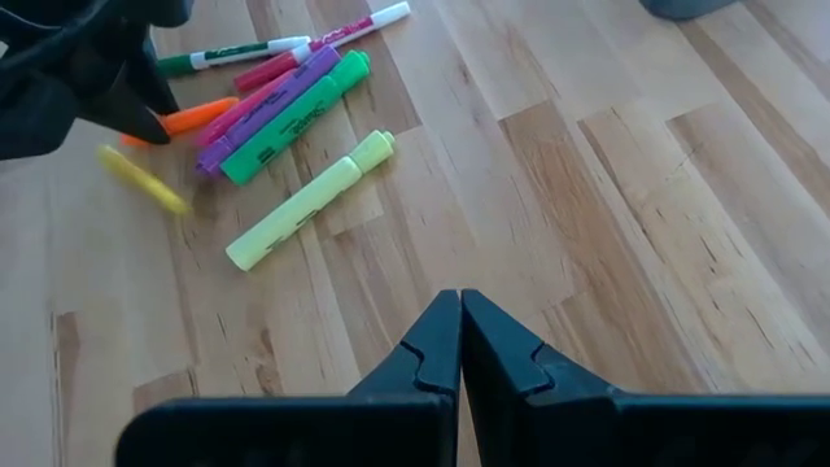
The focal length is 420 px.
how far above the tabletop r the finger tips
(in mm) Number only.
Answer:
127
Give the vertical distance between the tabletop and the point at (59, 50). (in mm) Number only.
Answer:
95
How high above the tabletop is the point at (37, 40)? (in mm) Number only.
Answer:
99
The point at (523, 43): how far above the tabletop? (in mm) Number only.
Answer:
0
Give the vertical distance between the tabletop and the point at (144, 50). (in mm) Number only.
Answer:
49
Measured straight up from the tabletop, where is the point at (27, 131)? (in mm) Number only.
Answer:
103
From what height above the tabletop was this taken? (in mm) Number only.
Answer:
237
